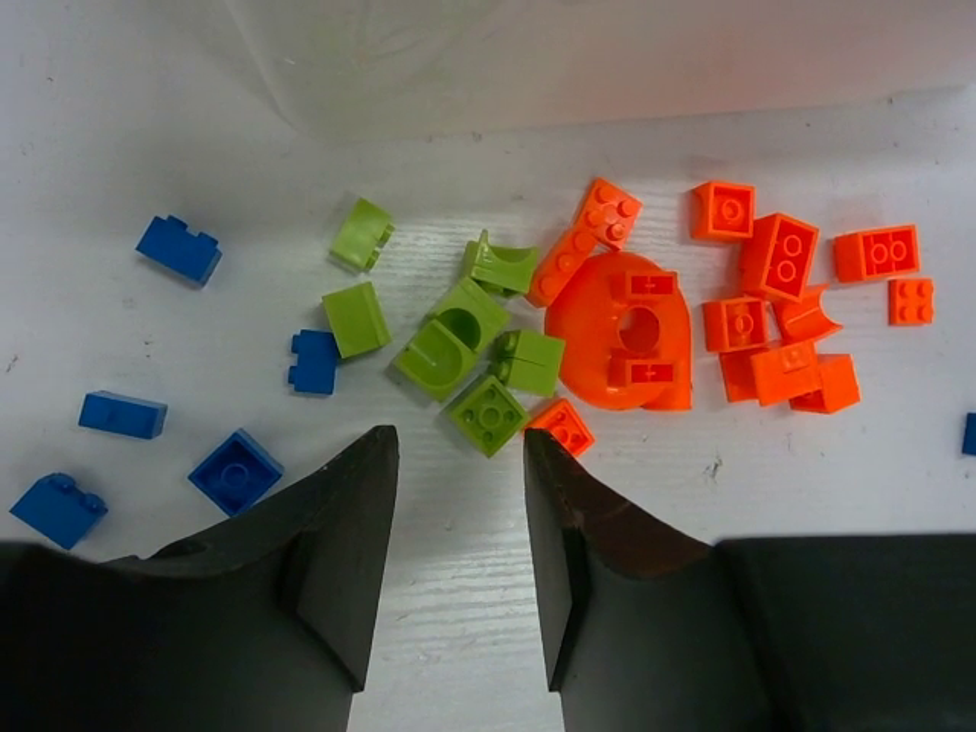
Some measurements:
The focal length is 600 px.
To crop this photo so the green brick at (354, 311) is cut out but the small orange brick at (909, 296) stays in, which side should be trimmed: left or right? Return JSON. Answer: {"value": "left"}
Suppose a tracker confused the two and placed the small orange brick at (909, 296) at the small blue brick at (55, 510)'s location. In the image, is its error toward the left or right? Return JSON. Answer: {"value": "left"}
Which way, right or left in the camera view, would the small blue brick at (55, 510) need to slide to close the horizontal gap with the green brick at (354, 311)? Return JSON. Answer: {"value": "right"}
